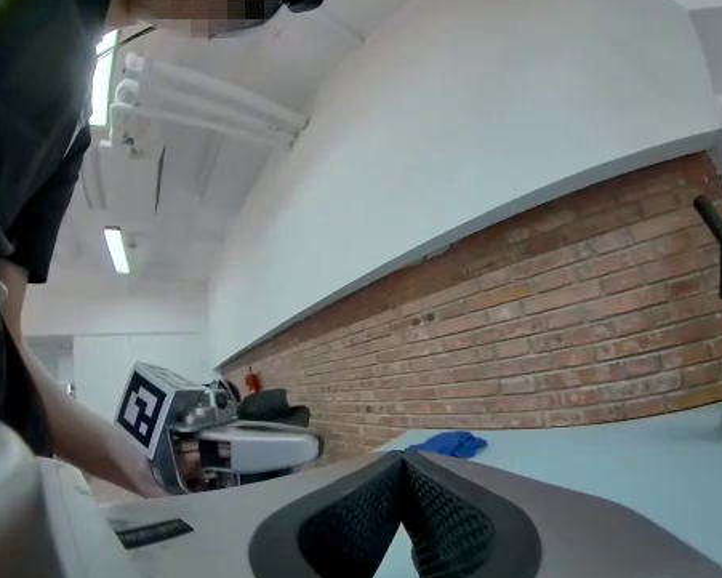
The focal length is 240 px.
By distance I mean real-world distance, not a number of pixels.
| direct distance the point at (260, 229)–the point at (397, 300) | 1.50 m |
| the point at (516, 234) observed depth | 0.67 m |
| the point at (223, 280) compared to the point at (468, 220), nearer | the point at (468, 220) |
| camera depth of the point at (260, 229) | 2.01 m |
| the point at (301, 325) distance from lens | 1.64 m |
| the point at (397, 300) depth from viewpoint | 1.02 m |
